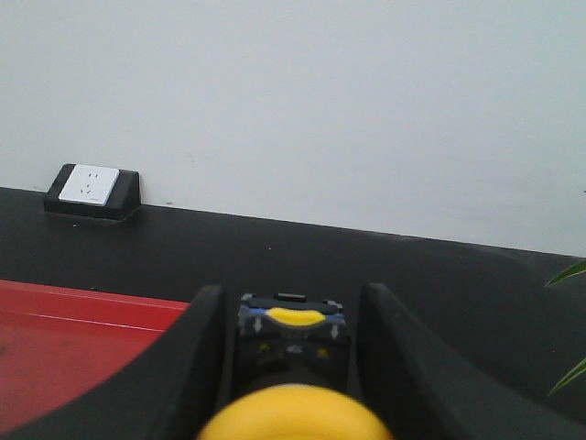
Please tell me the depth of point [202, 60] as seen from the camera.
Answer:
~79.7 cm
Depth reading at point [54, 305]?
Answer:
~55.8 cm
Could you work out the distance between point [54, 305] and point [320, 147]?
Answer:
~50.2 cm
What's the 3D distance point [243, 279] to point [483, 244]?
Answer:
~49.2 cm
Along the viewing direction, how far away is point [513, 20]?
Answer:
~72.9 cm
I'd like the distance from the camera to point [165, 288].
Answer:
~64.6 cm
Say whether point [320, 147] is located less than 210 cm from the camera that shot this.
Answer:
yes
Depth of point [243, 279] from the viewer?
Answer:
~68.6 cm
